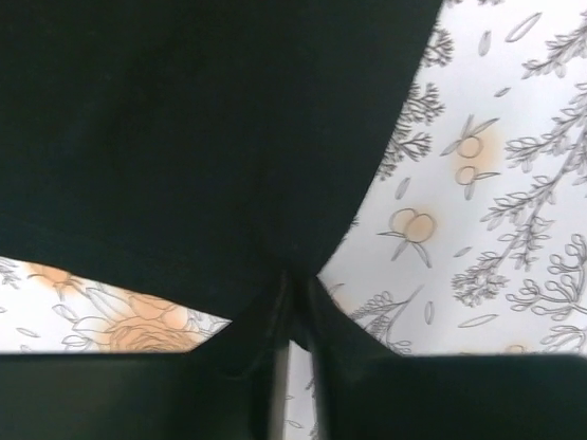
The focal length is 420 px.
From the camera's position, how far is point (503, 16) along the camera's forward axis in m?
0.10

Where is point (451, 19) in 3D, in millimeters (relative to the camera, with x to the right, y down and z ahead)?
(41, -52, 107)

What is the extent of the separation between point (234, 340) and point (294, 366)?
0.10 meters

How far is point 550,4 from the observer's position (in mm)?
103

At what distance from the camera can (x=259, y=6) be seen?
0.355ft

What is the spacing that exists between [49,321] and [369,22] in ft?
0.55

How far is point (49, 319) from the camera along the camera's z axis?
0.564 ft

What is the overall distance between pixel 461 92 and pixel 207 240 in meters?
0.09

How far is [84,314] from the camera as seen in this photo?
0.554 ft

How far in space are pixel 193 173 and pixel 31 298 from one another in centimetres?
9.4

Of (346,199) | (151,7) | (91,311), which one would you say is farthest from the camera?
(91,311)

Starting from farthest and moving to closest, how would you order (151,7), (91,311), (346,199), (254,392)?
1. (91,311)
2. (346,199)
3. (151,7)
4. (254,392)

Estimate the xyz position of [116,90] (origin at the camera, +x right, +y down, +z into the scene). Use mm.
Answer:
(-51, -38, 122)

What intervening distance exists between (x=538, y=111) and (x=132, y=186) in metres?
0.12

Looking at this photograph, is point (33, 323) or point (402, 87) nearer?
point (402, 87)

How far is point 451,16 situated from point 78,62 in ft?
0.34

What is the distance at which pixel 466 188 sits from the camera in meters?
0.13

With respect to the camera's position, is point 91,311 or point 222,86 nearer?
point 222,86

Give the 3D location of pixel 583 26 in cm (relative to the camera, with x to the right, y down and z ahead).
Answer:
(7.4, -4.9, 10.5)

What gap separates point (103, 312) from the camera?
167 millimetres

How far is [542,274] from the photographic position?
14.1 cm

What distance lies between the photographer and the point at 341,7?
0.351ft

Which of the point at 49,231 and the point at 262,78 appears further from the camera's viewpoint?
the point at 49,231
